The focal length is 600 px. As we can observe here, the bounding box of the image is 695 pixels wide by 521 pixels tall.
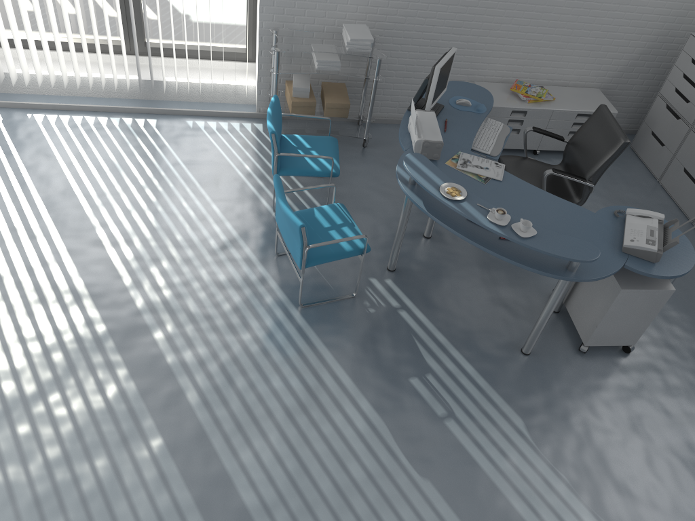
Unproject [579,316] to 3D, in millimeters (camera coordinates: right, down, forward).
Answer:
(1508, 364, 3915)

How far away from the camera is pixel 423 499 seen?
3054 mm

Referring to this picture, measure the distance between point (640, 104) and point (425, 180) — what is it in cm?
355

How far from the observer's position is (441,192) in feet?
11.2

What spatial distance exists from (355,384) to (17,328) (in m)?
1.98

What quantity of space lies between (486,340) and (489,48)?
275cm

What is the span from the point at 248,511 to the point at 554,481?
1.62m

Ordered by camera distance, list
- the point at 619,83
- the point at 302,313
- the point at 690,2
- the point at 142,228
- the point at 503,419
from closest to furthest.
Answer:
the point at 503,419 → the point at 302,313 → the point at 142,228 → the point at 690,2 → the point at 619,83

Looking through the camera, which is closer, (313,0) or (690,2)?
(313,0)

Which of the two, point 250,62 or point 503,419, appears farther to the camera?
point 250,62

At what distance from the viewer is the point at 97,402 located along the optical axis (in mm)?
3206

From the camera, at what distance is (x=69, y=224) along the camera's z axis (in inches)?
163

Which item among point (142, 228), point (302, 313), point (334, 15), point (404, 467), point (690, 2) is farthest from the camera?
point (690, 2)

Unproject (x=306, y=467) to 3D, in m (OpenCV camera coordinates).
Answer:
(-0.21, 1.06, 3.10)

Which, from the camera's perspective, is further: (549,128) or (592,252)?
(549,128)

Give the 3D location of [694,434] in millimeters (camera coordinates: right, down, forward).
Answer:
(2049, 1027, 3552)

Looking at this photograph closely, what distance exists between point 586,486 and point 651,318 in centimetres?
115

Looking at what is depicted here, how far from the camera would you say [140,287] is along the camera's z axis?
3.81m

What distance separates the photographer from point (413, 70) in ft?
17.4

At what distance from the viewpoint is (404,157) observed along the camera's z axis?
3630mm

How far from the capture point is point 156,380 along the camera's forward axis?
3.34 metres

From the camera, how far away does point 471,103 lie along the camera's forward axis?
4.51 m

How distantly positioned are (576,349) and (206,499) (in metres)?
2.46
